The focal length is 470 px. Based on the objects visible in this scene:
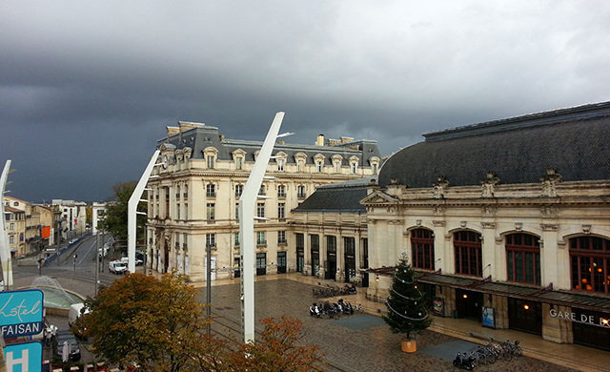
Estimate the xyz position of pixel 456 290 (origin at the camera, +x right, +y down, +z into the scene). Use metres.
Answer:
(12.93, 8.93, 39.84)

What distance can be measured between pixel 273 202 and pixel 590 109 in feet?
146

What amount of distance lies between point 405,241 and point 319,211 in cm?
2198

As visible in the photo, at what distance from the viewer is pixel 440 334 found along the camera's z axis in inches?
1389

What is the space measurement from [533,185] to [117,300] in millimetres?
28831

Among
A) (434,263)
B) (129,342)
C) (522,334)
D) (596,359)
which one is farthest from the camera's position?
(434,263)

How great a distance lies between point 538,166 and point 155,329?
28.6 m

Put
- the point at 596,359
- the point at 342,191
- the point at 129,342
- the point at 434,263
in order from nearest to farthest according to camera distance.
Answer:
the point at 129,342 → the point at 596,359 → the point at 434,263 → the point at 342,191

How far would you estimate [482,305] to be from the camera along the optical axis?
124 ft

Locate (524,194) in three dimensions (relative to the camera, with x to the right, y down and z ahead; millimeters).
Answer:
(16221, 598, 34375)

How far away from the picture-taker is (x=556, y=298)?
30812 millimetres

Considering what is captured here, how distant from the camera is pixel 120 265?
75.9 meters

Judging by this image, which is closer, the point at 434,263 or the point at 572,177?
the point at 572,177

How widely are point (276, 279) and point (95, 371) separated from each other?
122 ft

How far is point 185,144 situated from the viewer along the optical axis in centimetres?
6862

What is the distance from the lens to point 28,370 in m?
12.2

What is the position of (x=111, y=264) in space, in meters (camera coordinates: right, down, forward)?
(-32.37, 13.12, 77.69)

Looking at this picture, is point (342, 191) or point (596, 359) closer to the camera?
point (596, 359)

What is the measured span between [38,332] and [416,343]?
79.8ft

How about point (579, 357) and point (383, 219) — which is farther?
point (383, 219)

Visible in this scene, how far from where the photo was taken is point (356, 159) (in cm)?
7875

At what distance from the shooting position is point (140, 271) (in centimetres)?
7600

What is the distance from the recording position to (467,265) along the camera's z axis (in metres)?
38.9
